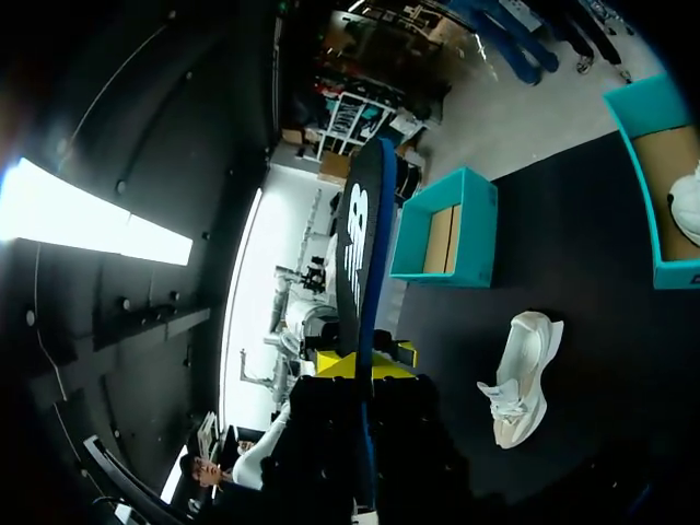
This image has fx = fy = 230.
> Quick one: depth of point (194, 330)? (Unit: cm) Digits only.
395.2
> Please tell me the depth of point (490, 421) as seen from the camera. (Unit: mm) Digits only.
395
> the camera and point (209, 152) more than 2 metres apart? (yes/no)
yes
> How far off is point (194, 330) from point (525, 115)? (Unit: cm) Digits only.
635.8
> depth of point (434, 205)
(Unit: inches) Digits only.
31.9
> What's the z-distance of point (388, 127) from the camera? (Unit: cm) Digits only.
322.6
